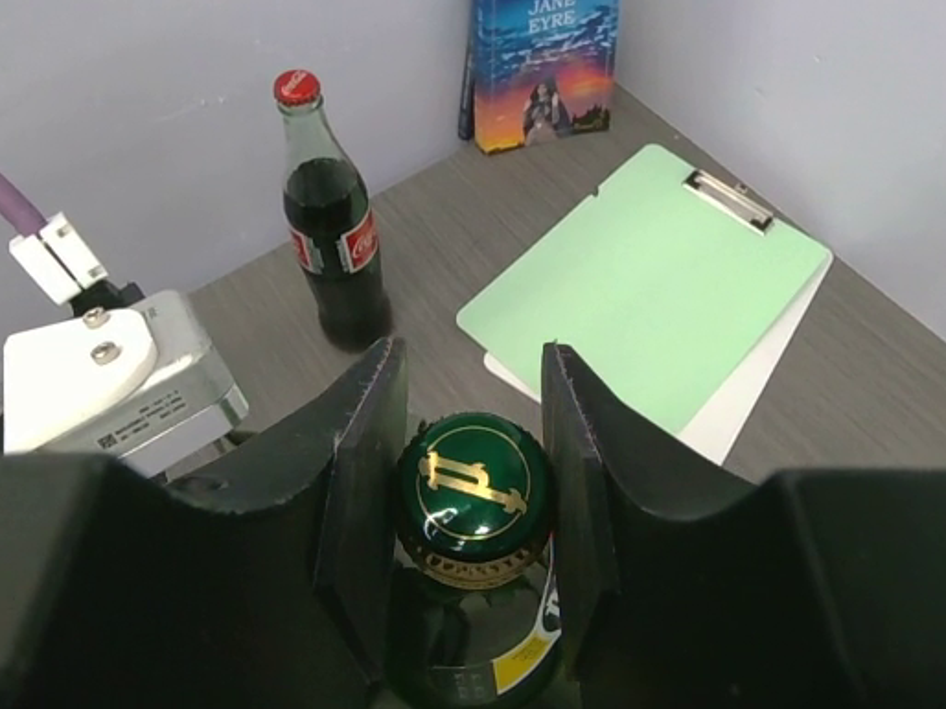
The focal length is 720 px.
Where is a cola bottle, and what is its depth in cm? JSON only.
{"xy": [324, 194], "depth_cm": 48.6}
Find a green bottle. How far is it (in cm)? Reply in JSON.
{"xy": [475, 606], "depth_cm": 12.4}
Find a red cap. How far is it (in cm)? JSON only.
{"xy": [295, 91], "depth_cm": 42.4}
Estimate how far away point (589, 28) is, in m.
0.720
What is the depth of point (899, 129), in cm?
59.3
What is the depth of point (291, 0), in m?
0.569
